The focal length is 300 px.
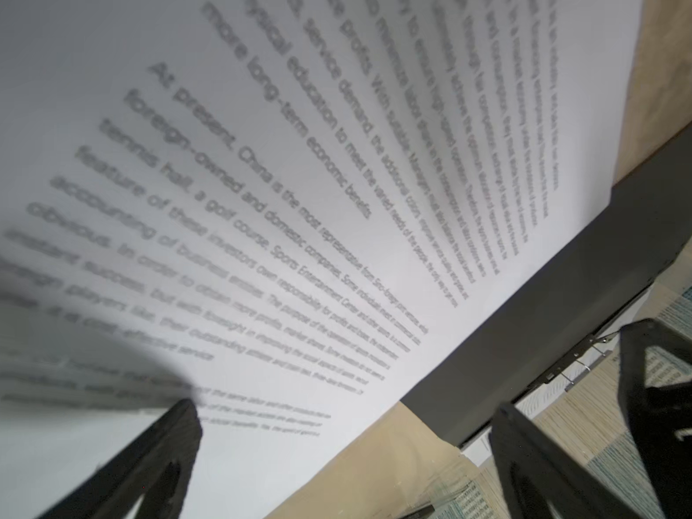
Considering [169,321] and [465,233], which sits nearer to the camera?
[169,321]

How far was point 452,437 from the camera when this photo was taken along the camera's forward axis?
311mm

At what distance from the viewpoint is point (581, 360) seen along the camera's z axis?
1.129ft

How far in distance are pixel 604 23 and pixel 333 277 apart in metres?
0.113

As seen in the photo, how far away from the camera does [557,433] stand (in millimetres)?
679

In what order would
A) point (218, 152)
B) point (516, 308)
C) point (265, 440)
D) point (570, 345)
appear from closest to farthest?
1. point (218, 152)
2. point (265, 440)
3. point (516, 308)
4. point (570, 345)

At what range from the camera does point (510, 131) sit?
0.314ft

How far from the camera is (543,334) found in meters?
0.253

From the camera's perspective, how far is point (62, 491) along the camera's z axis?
0.095m

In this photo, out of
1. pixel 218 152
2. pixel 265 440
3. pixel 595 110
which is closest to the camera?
pixel 218 152

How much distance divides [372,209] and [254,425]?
9.8cm

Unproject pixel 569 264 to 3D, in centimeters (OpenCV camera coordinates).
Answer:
(14.5, 0.3, 18.8)

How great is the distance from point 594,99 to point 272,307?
13.7cm

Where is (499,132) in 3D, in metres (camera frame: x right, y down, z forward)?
(0.050, -0.039, 0.094)

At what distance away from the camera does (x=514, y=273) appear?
15.8cm

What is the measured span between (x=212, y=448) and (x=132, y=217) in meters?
0.099

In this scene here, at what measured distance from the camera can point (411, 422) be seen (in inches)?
8.91

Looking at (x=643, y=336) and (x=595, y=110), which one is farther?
(x=643, y=336)

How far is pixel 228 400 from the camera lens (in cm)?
10.8

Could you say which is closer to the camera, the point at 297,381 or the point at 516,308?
the point at 297,381

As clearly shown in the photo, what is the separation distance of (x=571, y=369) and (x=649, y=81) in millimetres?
331

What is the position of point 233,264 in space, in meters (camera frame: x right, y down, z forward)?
(-0.029, 0.001, 0.077)

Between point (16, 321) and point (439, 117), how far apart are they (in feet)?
0.351
